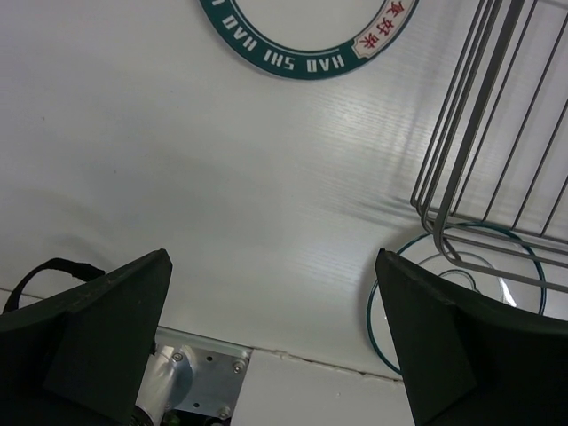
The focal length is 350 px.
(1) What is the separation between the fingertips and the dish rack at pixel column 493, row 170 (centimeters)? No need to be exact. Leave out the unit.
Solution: 27
